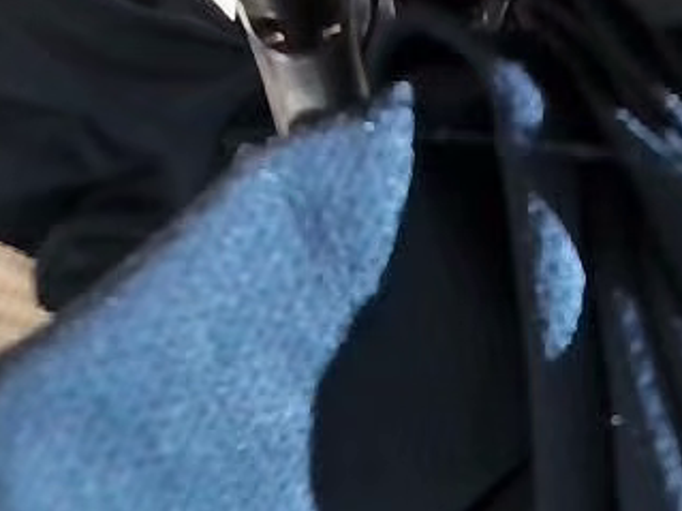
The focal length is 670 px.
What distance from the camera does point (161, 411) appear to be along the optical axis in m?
0.065

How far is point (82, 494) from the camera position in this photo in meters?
0.065

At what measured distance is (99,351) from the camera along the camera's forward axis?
0.215 ft

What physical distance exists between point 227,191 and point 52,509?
33 mm

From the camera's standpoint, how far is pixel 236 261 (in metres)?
0.064

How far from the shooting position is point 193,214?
66mm

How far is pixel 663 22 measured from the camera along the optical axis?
0.201 feet

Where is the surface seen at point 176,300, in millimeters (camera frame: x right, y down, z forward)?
(-14, 4, 64)

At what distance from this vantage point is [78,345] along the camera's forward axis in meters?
0.066

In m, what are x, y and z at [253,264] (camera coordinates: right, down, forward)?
(-0.008, 0.001, 0.064)

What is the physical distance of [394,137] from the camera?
0.064 meters

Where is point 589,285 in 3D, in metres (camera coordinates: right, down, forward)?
(0.022, 0.002, 0.058)

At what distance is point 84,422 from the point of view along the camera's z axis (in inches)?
2.58
